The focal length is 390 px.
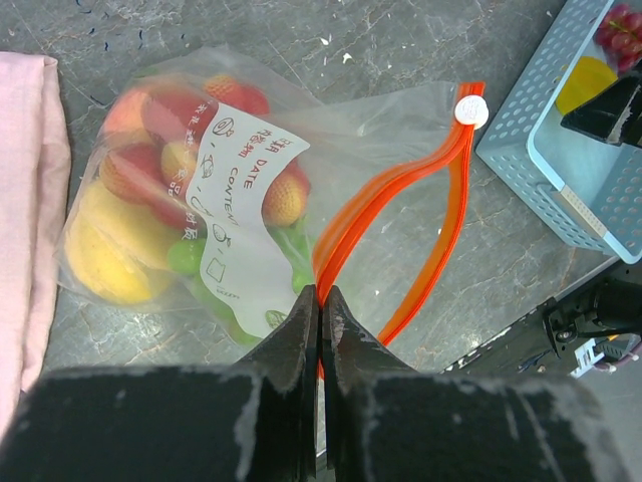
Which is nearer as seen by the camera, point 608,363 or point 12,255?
point 12,255

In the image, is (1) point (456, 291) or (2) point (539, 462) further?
(1) point (456, 291)

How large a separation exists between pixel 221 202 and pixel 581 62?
44.7 centimetres

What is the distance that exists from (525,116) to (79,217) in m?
0.39

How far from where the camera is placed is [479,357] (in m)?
0.46

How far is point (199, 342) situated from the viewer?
348 mm

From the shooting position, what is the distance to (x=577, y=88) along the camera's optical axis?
1.472 feet

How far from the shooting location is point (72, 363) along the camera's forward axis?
314 millimetres

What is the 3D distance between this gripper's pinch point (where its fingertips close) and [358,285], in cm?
25.2

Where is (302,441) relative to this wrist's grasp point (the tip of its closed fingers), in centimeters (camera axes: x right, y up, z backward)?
(-0.1, -0.9, 9.5)

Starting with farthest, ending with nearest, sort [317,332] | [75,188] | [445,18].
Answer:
[445,18] → [75,188] → [317,332]

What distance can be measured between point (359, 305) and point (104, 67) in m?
0.30

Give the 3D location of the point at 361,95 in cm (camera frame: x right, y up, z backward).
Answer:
(3.3, 14.0, -37.9)

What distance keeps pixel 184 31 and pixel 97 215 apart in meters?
0.17

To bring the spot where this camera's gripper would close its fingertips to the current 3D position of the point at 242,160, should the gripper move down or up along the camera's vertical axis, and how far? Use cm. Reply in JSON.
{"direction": "up", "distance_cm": 6.6}

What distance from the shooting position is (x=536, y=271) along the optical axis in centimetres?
48.1

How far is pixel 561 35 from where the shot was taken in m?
0.41

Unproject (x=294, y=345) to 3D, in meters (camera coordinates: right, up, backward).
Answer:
(-0.007, -0.024, -0.088)

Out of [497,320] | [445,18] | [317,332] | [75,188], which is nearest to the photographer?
[317,332]

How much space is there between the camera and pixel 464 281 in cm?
44.4

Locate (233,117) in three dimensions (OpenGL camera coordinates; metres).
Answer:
(-0.058, 0.075, -0.239)

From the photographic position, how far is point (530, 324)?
1.589 feet

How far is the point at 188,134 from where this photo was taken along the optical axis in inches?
9.52

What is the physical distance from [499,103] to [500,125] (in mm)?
42

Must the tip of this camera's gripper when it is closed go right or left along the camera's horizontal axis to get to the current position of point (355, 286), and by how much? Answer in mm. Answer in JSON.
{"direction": "right", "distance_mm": 31}

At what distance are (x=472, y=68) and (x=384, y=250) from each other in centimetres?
22.0

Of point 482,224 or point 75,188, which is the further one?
point 482,224
